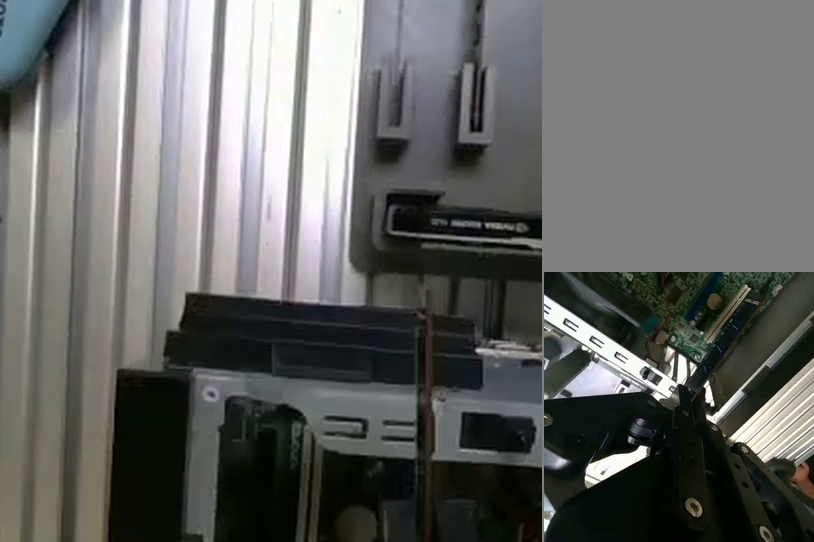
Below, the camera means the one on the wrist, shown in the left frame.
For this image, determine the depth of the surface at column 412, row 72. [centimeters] 34.8 cm.
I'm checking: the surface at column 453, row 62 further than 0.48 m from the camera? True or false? False.
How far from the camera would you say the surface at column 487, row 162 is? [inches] 14.0 in.
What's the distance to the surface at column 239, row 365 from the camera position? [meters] 0.215 m.
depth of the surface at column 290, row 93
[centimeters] 37.3 cm.
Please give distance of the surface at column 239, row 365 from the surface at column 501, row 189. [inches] 7.6 in.
